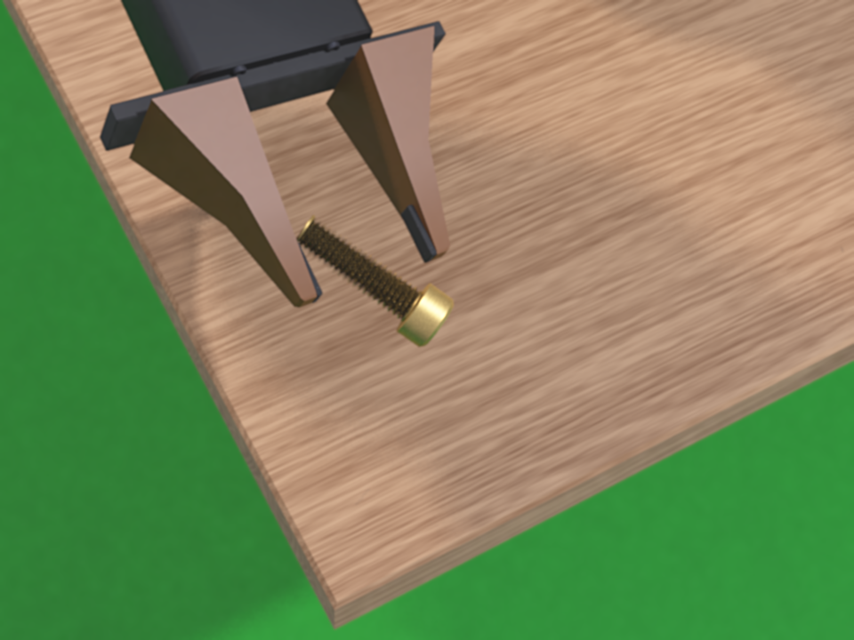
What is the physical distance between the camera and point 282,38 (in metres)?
0.437

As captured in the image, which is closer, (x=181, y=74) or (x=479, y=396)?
(x=181, y=74)

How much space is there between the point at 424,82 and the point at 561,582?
100.0cm

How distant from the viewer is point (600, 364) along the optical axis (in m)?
0.570

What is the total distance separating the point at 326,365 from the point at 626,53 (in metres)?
0.215

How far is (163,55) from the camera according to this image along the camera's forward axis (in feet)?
1.427

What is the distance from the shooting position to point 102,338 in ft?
4.860

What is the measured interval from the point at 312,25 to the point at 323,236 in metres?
0.070

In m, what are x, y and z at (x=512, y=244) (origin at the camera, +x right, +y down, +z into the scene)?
(0.037, -0.032, 0.595)

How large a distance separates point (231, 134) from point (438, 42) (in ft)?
0.296

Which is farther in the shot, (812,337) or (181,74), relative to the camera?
(812,337)

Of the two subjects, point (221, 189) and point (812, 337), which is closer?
point (221, 189)

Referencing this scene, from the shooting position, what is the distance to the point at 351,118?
1.519ft

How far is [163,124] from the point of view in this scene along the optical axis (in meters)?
0.414

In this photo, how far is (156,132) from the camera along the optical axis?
419 mm

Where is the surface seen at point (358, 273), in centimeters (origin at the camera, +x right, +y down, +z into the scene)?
(-2.1, -1.4, 43.1)

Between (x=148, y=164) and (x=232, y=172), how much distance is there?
36 millimetres

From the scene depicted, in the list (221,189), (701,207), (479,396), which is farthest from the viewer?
(701,207)

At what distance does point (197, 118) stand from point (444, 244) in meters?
0.088

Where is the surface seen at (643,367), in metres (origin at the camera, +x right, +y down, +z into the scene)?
(0.089, 0.020, 0.570)

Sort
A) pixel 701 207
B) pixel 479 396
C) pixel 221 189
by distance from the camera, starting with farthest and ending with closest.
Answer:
pixel 701 207
pixel 479 396
pixel 221 189

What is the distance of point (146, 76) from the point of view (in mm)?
626

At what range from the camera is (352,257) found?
1.416 ft
